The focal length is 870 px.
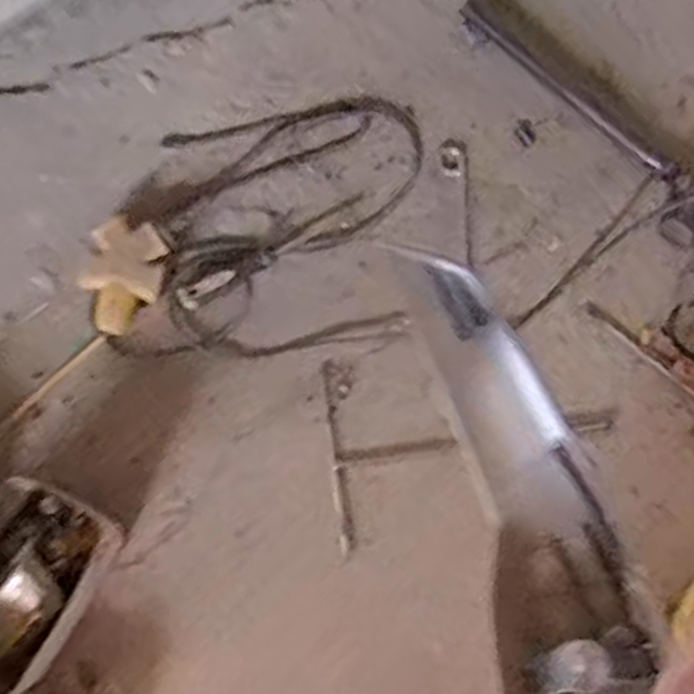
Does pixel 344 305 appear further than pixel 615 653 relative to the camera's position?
Yes

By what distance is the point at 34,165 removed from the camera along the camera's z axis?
0.95m

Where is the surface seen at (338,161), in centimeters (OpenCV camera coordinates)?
(-1.0, -20.3, 95.2)

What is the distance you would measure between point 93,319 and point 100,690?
370 mm

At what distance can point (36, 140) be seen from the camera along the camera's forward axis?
949 mm

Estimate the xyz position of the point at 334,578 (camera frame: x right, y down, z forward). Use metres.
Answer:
(-0.013, 0.231, 0.868)

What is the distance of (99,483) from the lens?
0.87 meters

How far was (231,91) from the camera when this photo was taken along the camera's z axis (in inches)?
37.94

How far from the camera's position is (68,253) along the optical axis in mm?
925

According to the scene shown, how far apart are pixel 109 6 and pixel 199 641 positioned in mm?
695

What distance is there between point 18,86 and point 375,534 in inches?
24.49

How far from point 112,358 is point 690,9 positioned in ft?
2.55

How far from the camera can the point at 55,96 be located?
95.1 cm

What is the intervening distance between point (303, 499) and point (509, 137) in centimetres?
45.5

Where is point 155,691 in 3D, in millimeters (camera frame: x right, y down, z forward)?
(-190, 340, 850)

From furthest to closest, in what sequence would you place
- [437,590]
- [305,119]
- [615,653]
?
1. [305,119]
2. [437,590]
3. [615,653]

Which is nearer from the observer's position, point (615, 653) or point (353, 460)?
point (615, 653)

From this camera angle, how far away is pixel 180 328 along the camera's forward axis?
898 mm

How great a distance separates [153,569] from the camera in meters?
0.87

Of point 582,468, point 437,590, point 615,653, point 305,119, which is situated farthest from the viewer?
point 305,119

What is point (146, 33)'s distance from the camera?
968 millimetres

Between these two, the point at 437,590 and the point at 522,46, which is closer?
the point at 437,590
